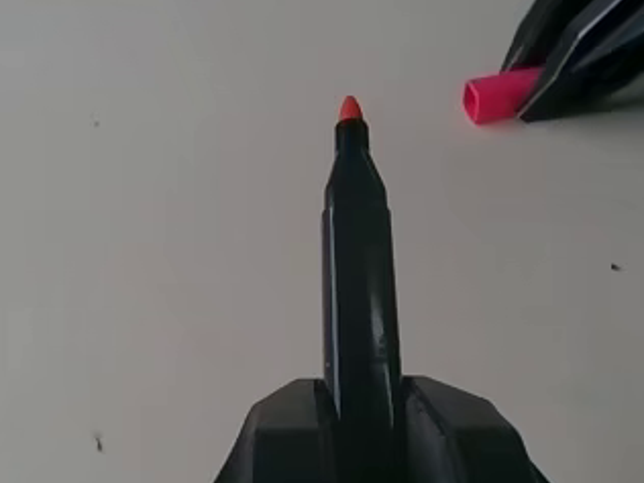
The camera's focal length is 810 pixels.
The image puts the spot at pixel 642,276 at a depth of 20 cm.
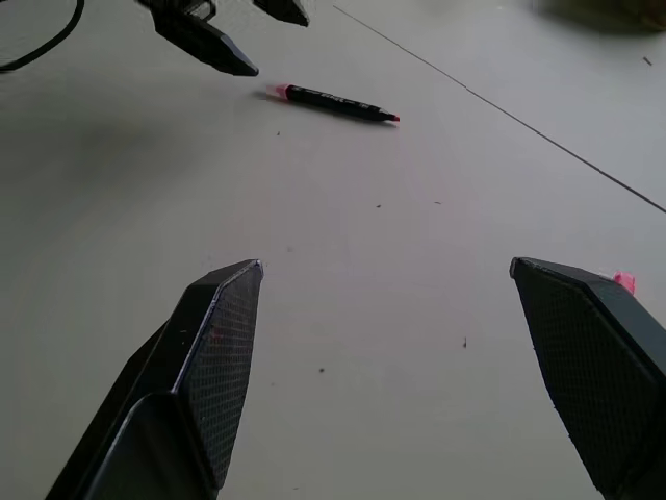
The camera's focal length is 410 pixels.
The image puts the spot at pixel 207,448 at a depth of 6 cm.
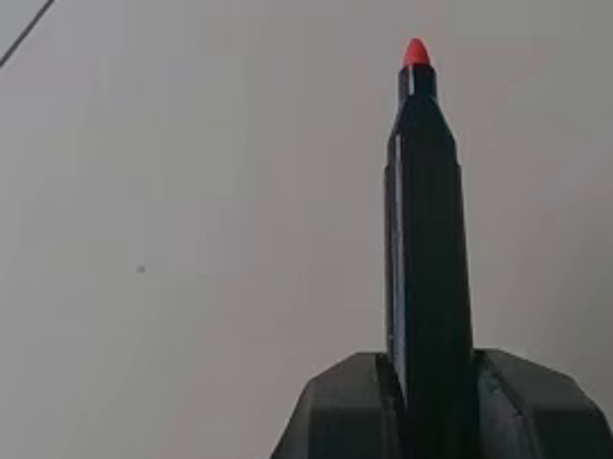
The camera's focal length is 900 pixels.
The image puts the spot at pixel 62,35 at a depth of 19 cm.
